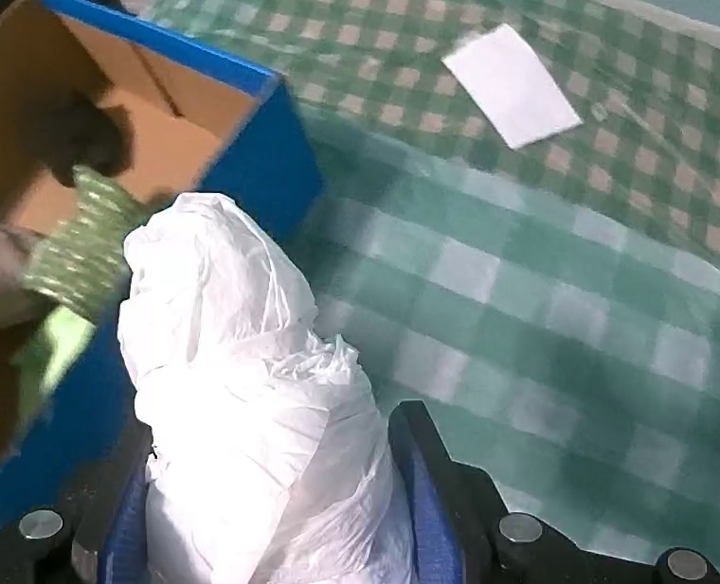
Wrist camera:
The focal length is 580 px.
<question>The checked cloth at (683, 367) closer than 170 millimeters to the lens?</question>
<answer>no</answer>
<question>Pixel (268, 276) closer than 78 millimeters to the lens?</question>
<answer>no</answer>
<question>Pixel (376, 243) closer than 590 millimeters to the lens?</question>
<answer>yes</answer>
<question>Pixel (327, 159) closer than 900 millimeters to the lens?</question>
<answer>yes</answer>
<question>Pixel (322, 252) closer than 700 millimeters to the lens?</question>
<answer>yes</answer>
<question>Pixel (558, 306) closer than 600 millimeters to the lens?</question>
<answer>yes</answer>
